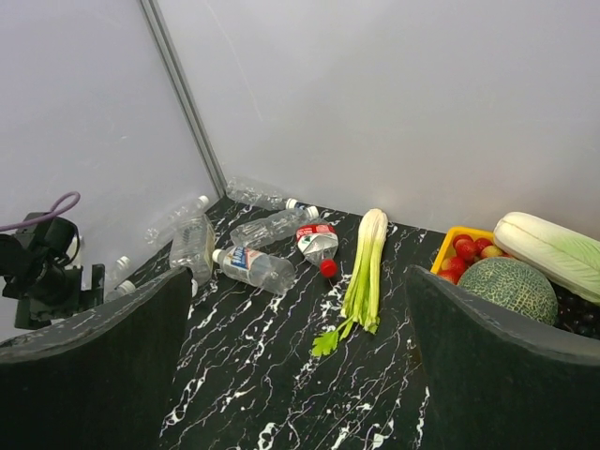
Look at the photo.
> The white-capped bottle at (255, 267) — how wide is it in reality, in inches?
2.7in
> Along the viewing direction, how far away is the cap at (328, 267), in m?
0.727m
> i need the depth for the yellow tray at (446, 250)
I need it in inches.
26.2in
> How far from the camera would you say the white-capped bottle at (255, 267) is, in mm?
730mm
